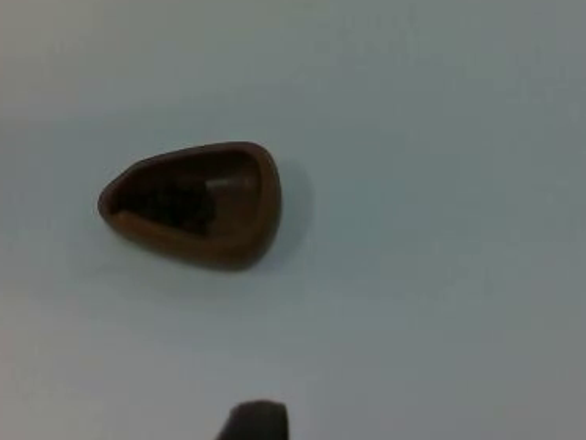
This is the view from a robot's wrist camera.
Is the spot at pixel (x=418, y=172) in front of the spot at pixel (x=550, y=338), as seen from the camera? Reply YES or NO.

NO

Give me the depth of the spot at pixel (x=282, y=351). Report lengths in centimetres. Don't use digits.

forty-five centimetres

Depth estimate for the spot at pixel (x=286, y=267), please. Report lengths in centimetres. Don't use digits.

forty-eight centimetres

What's the spatial distance between the spot at pixel (x=282, y=351) and the spot at pixel (x=550, y=338), in centimetres? Don't use digits.

thirteen centimetres

Given 100 centimetres, is the spot at pixel (x=303, y=264) nearer the camera than that? Reply YES or NO.

YES

How much distance separates the camera from the spot at pixel (x=475, y=104), in centimetres? Don't use digits.

fifty-five centimetres

Where along the depth axis is the spot at pixel (x=335, y=212), counting from the camera, in centimetres? Don't use digits.

fifty centimetres

